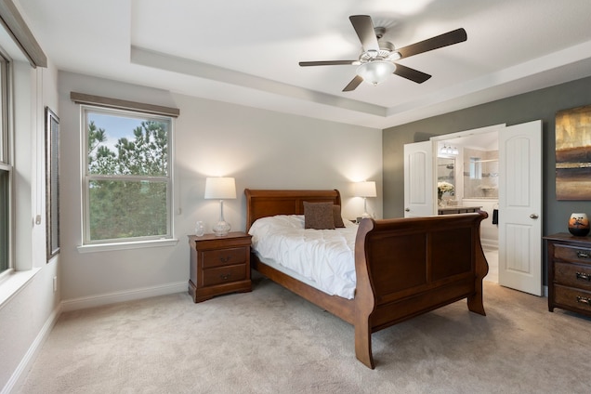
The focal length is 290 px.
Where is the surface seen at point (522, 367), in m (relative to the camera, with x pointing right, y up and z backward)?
(1.52, -1.14, -1.94)

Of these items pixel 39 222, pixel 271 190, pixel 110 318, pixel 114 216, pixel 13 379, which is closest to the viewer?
pixel 13 379

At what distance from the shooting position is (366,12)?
7.28 ft

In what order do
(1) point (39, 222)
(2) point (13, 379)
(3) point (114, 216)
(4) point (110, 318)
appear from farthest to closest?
(3) point (114, 216) > (4) point (110, 318) > (1) point (39, 222) > (2) point (13, 379)

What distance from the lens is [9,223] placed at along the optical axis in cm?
206

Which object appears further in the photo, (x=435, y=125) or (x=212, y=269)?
(x=435, y=125)

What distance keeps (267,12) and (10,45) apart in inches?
68.3

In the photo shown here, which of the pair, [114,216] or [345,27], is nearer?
[345,27]

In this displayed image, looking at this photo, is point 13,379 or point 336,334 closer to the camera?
point 13,379

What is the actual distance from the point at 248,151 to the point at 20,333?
284 cm

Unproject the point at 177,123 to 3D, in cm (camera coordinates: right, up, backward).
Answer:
(-143, 90, -350)

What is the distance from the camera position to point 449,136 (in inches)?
172

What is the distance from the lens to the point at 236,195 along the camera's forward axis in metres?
3.85

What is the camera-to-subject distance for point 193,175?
11.8 ft

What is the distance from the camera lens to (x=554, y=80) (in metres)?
3.14

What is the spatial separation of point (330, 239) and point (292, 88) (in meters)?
1.99

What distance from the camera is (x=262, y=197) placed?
3975 millimetres

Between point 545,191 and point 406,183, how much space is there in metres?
1.89

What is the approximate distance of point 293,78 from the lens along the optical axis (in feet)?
11.3

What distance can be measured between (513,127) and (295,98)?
8.92 feet

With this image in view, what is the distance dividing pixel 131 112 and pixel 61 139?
0.72m

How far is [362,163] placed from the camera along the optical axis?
521cm

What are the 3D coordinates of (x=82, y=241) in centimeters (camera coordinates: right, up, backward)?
(-223, -46, -302)
